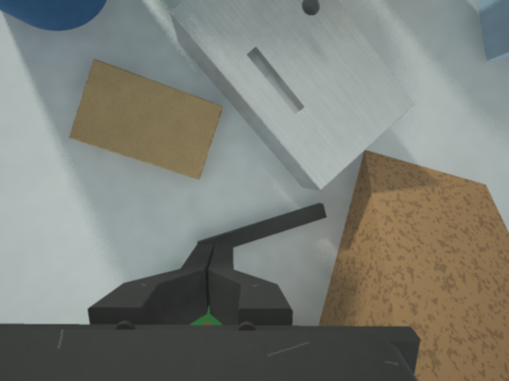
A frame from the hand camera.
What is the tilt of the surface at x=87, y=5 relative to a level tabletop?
~80°
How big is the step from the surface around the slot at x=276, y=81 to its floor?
~0.7 cm
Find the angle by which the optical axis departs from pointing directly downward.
~9°
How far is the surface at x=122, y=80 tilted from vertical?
~90°
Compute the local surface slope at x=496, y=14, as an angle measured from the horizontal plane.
~90°
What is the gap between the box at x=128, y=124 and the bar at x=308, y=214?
~3.8 cm
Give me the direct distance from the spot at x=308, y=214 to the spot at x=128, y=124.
~12.4 cm
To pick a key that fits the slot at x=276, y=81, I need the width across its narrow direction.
~0.7 cm
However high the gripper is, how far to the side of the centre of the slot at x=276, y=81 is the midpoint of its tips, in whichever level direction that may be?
~9.9 cm
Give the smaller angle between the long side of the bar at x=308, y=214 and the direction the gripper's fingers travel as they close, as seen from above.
~17°
